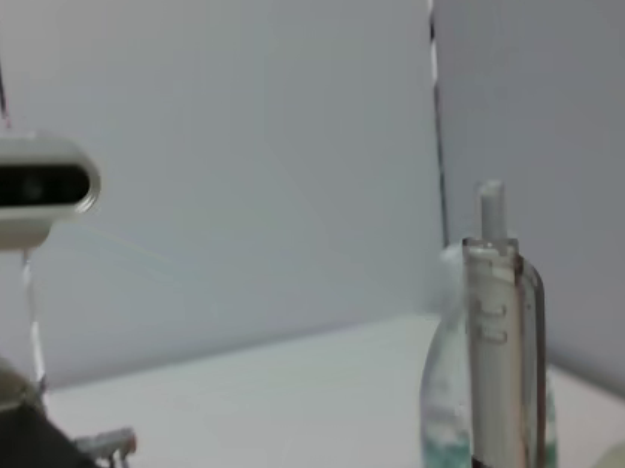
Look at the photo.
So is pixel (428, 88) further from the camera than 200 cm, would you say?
No
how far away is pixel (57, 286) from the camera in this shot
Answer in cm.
Its depth is about 79.7 cm.
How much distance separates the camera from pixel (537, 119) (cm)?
It's about 73.2 cm away.
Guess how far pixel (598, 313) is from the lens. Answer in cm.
70.4 cm, roughly.
